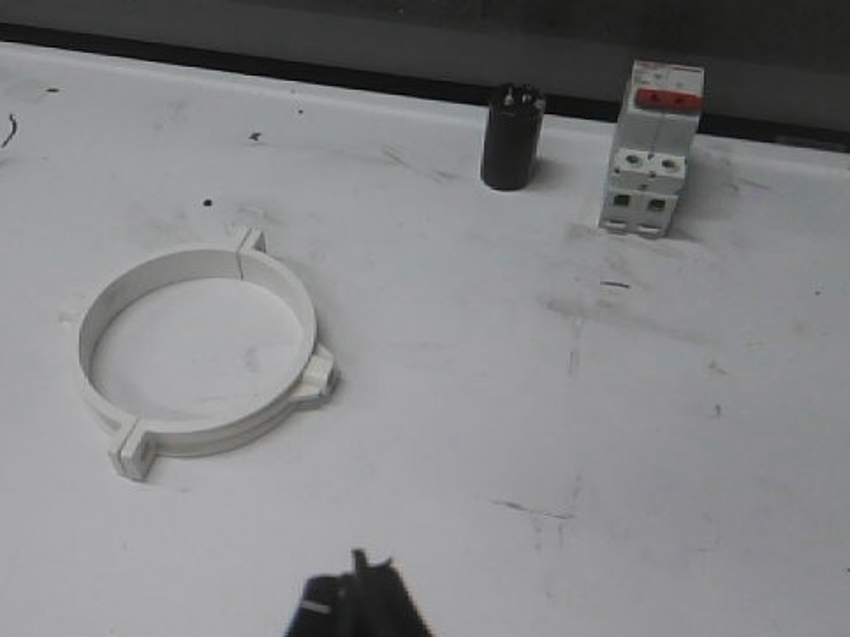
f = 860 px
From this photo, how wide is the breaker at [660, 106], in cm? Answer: 3.7 centimetres
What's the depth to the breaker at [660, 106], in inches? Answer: 16.9 inches
